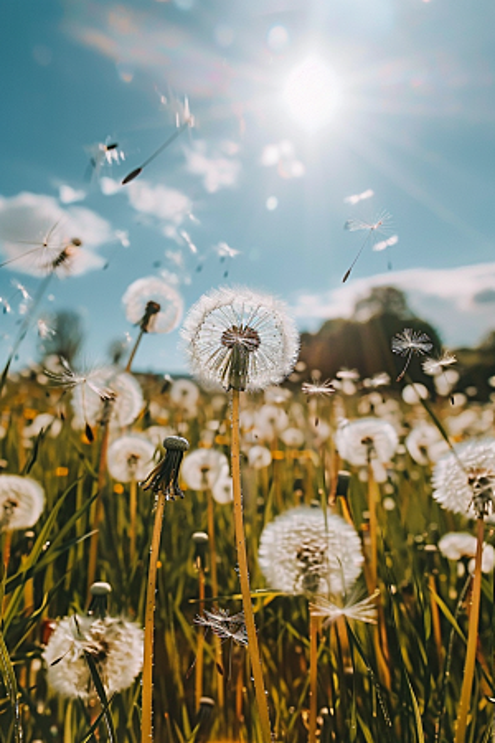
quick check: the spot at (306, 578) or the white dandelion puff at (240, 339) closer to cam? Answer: The white dandelion puff at (240, 339)
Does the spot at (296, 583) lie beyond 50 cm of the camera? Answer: No
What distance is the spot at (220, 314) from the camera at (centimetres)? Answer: Roughly 30.3 cm
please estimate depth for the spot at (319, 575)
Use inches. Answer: Roughly 14.2 in
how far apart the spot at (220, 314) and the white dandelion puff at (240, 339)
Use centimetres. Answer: Roughly 1.9 cm
